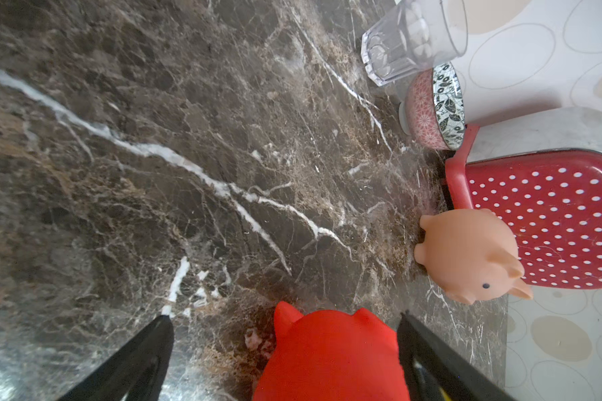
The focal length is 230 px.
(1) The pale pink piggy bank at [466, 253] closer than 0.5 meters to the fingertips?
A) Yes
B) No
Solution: A
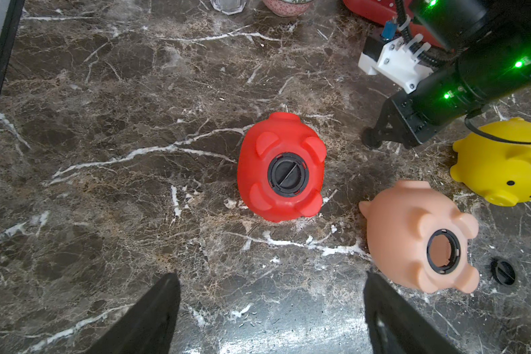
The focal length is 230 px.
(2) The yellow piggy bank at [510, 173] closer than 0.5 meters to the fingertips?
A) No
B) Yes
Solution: B
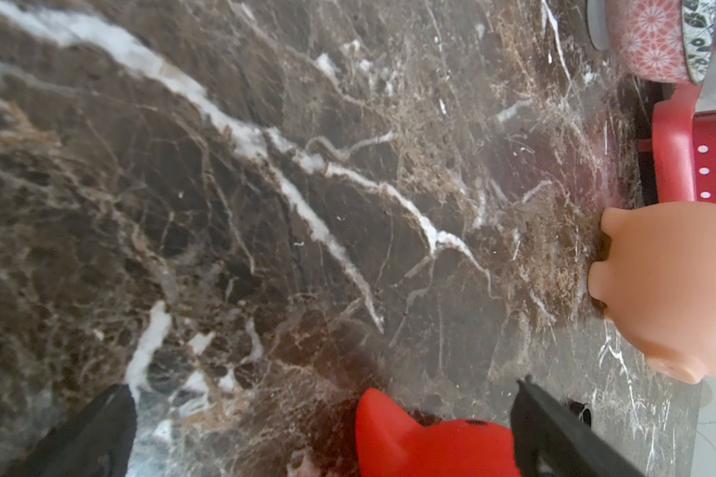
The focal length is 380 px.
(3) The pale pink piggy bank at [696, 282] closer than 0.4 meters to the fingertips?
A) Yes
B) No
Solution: A
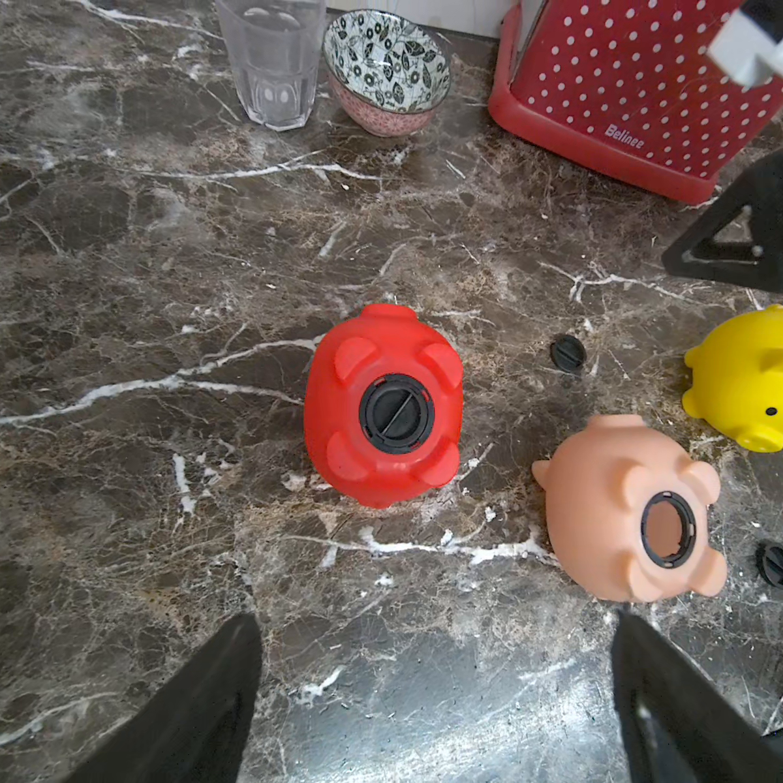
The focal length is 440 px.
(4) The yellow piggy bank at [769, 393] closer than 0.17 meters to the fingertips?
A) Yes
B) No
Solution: B
